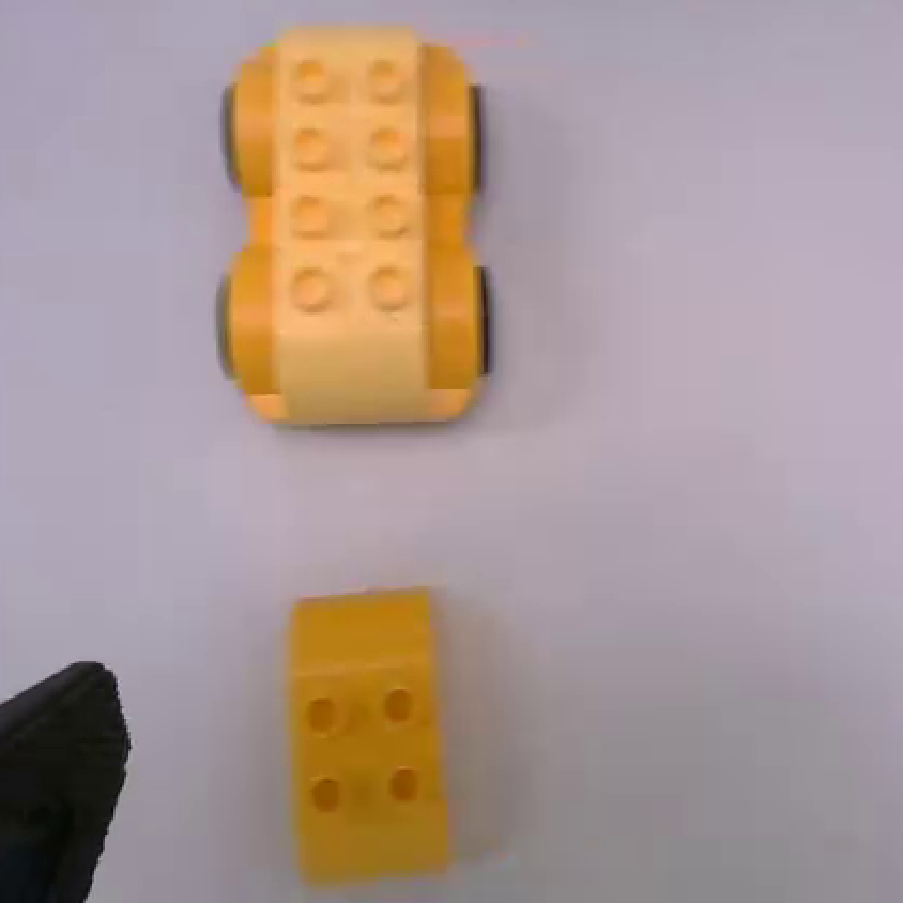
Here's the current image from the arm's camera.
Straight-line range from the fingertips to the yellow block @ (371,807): 9.8 centimeters.
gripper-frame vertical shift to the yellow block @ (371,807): Down by 7.9 centimeters.
